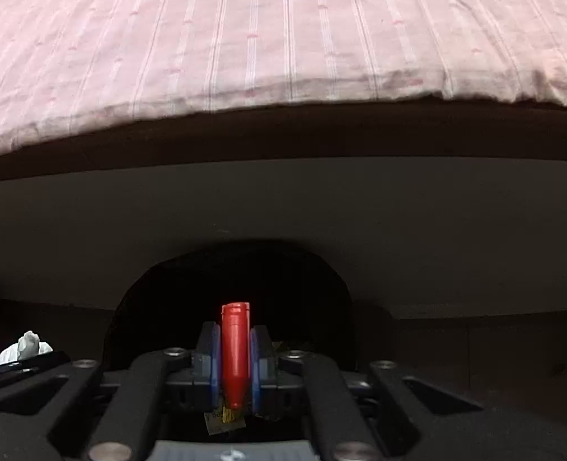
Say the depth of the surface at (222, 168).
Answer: about 0.322 meters
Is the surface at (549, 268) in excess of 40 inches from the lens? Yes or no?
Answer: no
